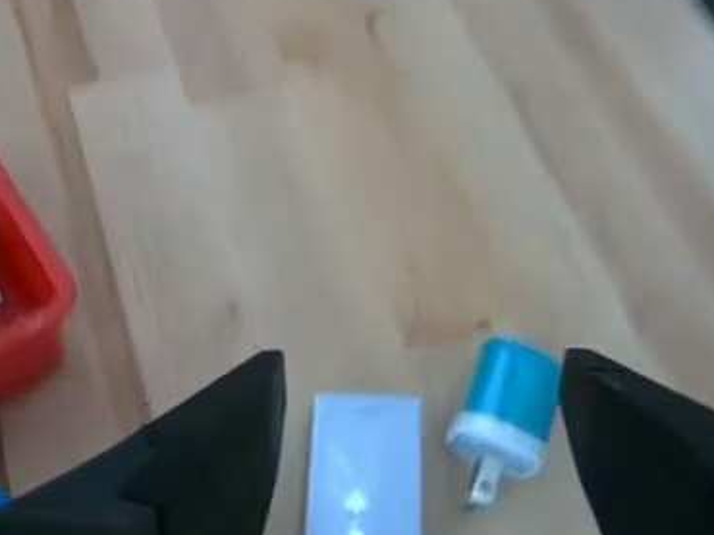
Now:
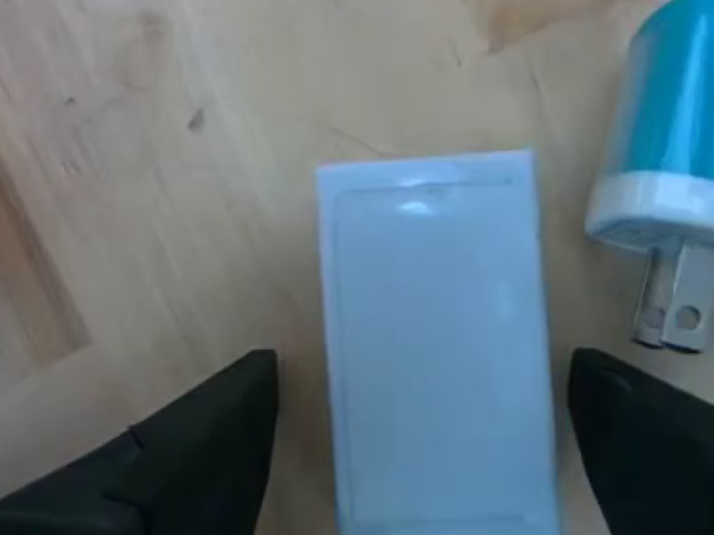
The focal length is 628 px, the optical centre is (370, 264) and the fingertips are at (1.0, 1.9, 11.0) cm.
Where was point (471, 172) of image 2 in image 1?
[392, 404]
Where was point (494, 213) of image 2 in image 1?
[401, 425]
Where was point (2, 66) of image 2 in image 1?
[150, 316]
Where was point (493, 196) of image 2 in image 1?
[401, 417]
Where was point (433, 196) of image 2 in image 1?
[372, 413]
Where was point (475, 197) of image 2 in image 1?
[393, 417]
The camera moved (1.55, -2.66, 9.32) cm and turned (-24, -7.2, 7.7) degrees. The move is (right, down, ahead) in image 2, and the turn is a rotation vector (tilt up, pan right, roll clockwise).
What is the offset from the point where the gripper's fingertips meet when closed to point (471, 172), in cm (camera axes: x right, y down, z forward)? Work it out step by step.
In image 1: (392, 404)
Lens distortion: small
Without the rotation = (392, 404) rotated by (24, 7.2, -7.7) degrees = (473, 128)
Shift in y = 128 - 172 = -44 px
Pixels from centre = 128 - 264 = -136 px
Depth = (focal length * move down - pixels from centre * move ahead) / shift = (628 * (-2.66) - (-136) * 9.32) / (-44) = (-1670.48 - (-1267.52)) / (-44) = -402.96 / (-44) = 9.2 cm
Right of the camera = (x - centre x) * depth / focal length = (471 - 370) * 9.2 / 628 = 1.5 cm
Down from the camera = (y - centre y) * depth / focal length = (172 - 264) * 9.2 / 628 = -1.3 cm
From the fingertips = (right, down, depth) - fingertips = (1.5, -1.3, 9.2) - (1.0, 1.9, 11.0) = (0.5, -3.2, -1.8) cm
Is that point where the fingertips would close? no
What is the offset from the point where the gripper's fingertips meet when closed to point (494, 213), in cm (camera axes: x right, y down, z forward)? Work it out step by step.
In image 1: (401, 425)
Lens distortion: small
Without the rotation = (401, 425) rotated by (24, 7.2, -7.7) degrees = (484, 147)
Shift in y = 147 - 213 = -66 px
Pixels from centre = 147 - 264 = -117 px
Depth = (focal length * move down - pixels from centre * move ahead) / shift = (628 * (-2.66) - (-117) * 9.32) / (-66) = (-1670.48 - (-1090.44)) / (-66) = -580.04 / (-66) = 8.8 cm
Right of the camera = (x - centre x) * depth / focal length = (494 - 370) * 8.8 / 628 = 1.7 cm
Down from the camera = (y - centre y) * depth / focal length = (213 - 264) * 8.8 / 628 = -0.7 cm
From the fingertips = (right, down, depth) - fingertips = (1.7, -0.7, 8.8) - (1.0, 1.9, 11.0) = (0.7, -2.6, -2.2) cm
Is that point where the fingertips would close? no
